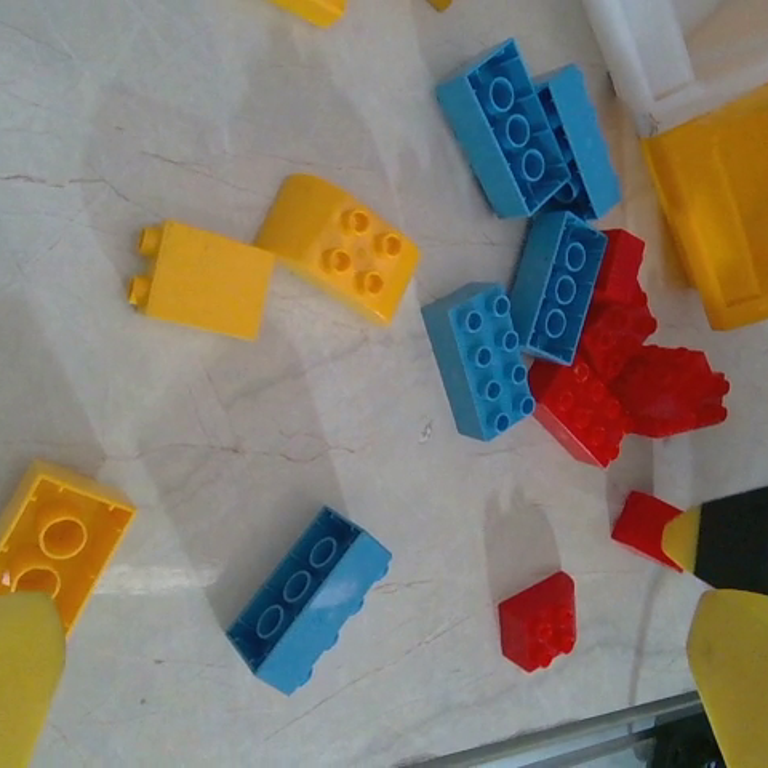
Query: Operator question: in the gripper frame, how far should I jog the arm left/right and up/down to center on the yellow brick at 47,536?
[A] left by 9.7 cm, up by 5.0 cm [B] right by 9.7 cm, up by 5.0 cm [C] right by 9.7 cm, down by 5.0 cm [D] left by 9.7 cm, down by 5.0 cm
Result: D
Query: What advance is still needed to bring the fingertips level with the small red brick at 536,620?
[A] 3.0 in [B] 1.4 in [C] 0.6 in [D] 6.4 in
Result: D
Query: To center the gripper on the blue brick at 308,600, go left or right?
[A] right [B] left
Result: B
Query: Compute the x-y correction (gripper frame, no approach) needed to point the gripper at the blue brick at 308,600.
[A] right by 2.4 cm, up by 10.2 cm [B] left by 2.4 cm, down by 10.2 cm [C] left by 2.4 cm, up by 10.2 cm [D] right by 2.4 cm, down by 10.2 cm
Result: B
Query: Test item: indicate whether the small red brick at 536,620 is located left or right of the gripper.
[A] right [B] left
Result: A
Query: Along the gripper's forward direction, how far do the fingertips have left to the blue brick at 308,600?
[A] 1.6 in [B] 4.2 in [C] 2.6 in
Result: B
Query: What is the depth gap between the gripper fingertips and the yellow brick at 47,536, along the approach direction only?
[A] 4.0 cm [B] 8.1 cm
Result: B
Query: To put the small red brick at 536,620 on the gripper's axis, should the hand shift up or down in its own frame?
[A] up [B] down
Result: B
